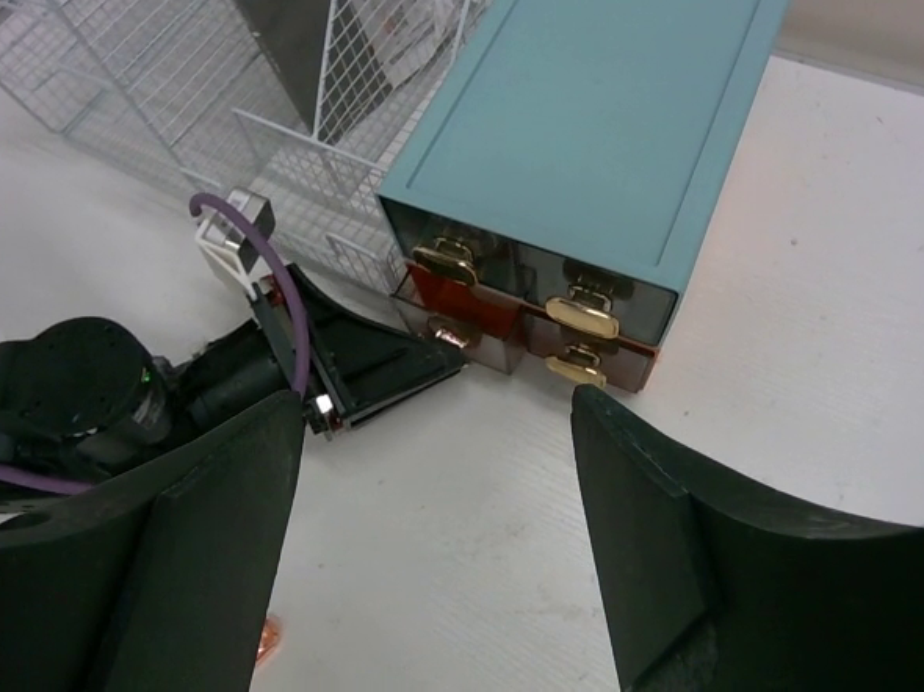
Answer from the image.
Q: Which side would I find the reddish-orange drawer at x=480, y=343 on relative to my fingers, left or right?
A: right
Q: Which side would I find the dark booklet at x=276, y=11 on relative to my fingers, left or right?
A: left
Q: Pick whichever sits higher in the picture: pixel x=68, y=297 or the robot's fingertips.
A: pixel x=68, y=297
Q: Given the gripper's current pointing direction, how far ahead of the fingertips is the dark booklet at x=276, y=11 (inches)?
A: 14.3
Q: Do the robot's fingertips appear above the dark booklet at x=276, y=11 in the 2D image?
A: no
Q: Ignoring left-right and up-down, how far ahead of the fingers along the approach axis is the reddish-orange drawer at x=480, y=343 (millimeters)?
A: 171
